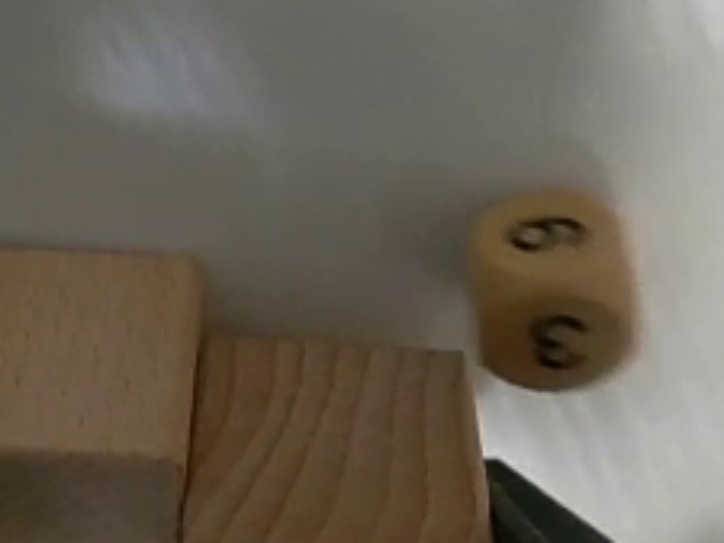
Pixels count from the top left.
If you faced the camera, which of your ears, left or right, would be farther from the cylinder at <555, 300>? right
Which arrow key, left or right, moves a cursor on this image from the tiny cube at <333, 525> toward the cylinder at <555, 300>? right
If pixels are streamed from the bottom row upward, does the cylinder at <555, 300> arrive before the tiny cube at <333, 525>? no
